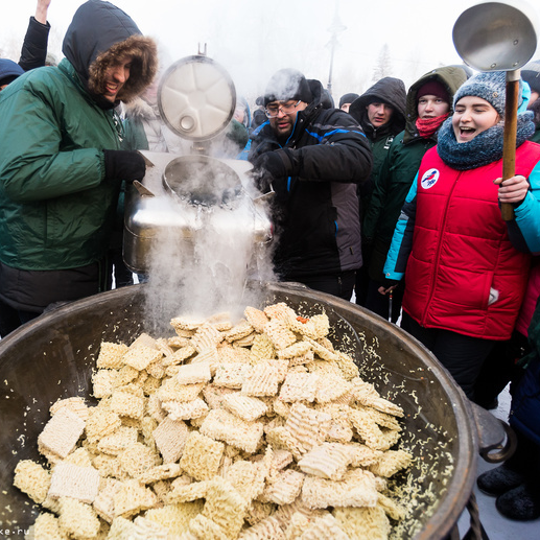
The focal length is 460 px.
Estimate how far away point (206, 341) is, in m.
1.457
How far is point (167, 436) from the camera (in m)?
1.256
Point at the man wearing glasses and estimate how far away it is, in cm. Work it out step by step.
Pixel: (311, 184)
Endpoints: (292, 69), (328, 292)
Apparent span = √((328 − 292)² + (292 − 69)²) = 226 px
Real span ≈ 90.3 cm
Depth = focal length × real span / apparent span = 460 × 90.3 / 226 = 183.8 cm
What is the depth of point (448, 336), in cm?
163.0
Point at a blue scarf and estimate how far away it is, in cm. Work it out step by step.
Pixel: (479, 143)
Endpoints: (439, 154), (535, 128)
Apparent span = √((535 − 439)² + (154 − 128)²) = 99 px
Real span ≈ 32.2 cm
Depth = focal length × real span / apparent span = 460 × 32.2 / 99 = 149.6 cm
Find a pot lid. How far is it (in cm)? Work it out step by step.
Pixel: (196, 98)
Endpoints: (189, 56), (203, 140)
Apparent span = √((203 − 189)² + (140 − 56)²) = 85 px
Real span ≈ 27.9 cm
Depth = focal length × real span / apparent span = 460 × 27.9 / 85 = 151.0 cm
